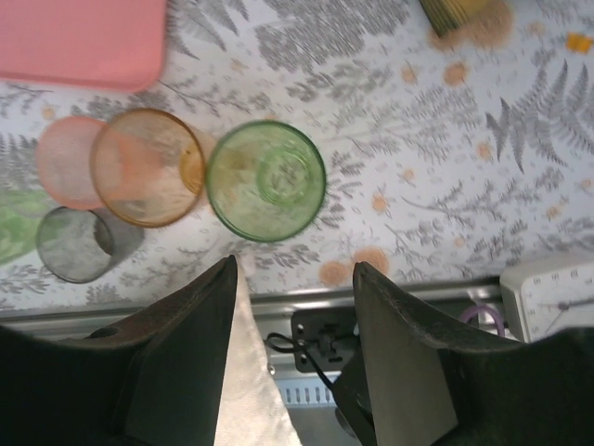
(1) Left of the end effector or right of it, where's the metal rail at 427,292? Tell me briefly.
Solution: My answer: right.
(2) How far should the end effector advance along its axis to be level with the metal rail at 427,292? Answer in a sentence.
Solution: I'd say 4.5 inches.
